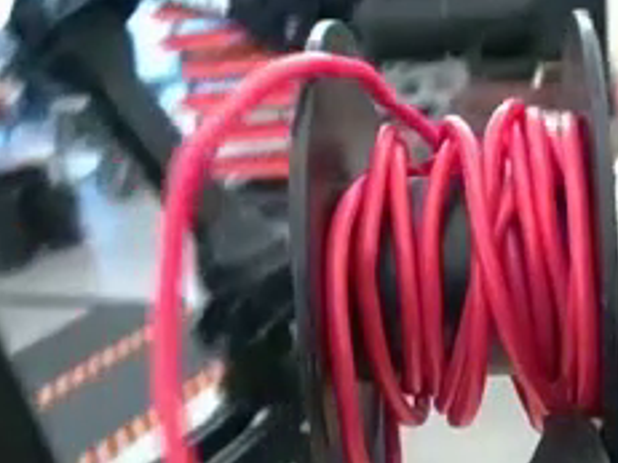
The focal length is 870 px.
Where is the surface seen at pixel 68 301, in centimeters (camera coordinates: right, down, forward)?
(-95.4, 29.6, 391.8)

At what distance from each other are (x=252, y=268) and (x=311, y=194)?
649mm

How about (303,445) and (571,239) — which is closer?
(571,239)

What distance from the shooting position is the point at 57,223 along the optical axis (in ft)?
15.577

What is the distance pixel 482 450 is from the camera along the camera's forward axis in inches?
80.68

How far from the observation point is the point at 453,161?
116 millimetres

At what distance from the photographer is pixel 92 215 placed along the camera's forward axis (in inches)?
211.81

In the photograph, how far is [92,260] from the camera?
444.8cm

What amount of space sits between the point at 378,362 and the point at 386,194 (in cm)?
2.3

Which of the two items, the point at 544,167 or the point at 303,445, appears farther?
the point at 303,445

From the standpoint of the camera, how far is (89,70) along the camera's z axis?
770mm

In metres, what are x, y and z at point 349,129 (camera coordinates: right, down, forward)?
(0.006, -0.014, 0.126)

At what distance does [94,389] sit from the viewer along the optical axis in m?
2.951

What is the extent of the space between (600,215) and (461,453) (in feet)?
6.778

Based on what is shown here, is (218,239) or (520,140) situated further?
(218,239)

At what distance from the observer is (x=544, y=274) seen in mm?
105

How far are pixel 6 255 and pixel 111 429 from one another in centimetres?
222.7

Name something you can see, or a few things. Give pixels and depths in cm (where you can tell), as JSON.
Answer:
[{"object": "red cord", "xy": [445, 263]}, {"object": "black reel", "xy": [595, 127], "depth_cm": 10.1}]
